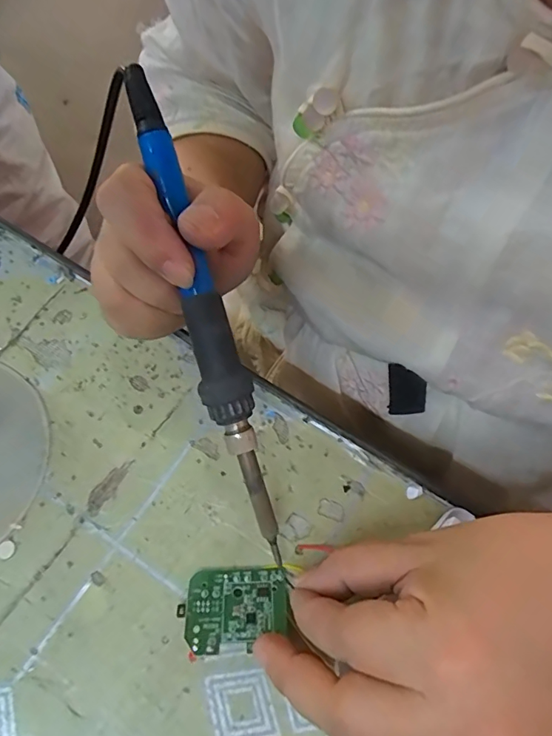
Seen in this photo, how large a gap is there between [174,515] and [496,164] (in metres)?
0.20

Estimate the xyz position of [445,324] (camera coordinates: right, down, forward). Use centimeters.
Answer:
(9.1, -2.3, 24.8)

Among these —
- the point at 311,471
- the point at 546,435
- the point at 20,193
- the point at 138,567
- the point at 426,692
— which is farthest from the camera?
the point at 20,193

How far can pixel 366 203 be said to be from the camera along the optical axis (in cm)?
21.1

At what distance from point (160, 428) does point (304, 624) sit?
0.11 meters

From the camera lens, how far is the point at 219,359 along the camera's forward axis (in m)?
0.18

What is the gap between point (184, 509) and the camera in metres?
0.22

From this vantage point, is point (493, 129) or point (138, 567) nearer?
point (493, 129)

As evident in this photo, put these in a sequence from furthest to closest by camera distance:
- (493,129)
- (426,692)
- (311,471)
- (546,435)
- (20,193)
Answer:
(20,193) > (546,435) > (311,471) > (493,129) > (426,692)

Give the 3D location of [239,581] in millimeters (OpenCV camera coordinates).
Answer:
(-16, 95, 205)

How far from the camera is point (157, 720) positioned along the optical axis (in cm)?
18.6

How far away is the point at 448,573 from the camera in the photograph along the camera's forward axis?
152 millimetres

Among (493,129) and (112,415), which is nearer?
(493,129)

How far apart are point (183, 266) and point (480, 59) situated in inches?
5.13

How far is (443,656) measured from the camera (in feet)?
0.43

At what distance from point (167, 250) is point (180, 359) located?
0.300 ft

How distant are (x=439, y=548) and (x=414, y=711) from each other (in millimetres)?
50

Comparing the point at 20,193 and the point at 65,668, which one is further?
the point at 20,193

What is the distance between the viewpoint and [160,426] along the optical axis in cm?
23.5

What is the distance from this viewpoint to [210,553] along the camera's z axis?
0.21 meters

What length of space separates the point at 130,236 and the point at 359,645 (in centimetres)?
16.1

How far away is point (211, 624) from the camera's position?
192 mm

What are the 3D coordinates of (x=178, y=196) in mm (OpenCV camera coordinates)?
(-38, -67, 180)
